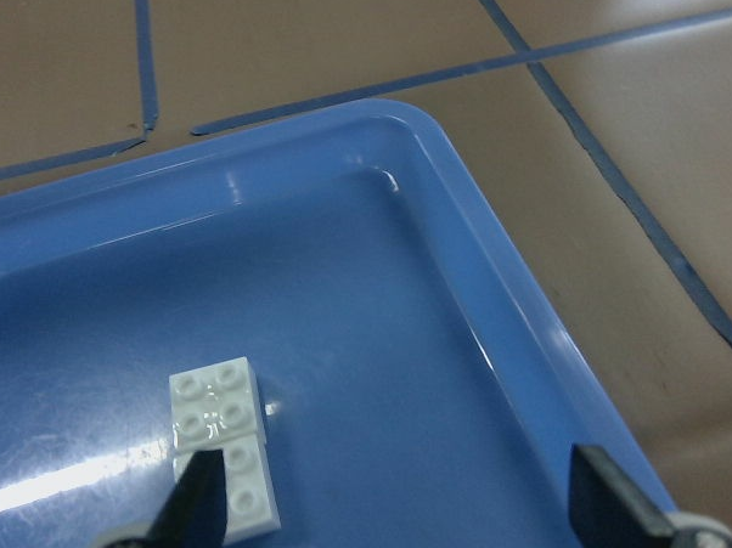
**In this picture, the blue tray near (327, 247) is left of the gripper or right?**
left

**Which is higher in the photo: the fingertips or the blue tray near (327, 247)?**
the blue tray near (327, 247)

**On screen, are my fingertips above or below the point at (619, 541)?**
above

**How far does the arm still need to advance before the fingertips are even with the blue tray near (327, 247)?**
approximately 131 mm

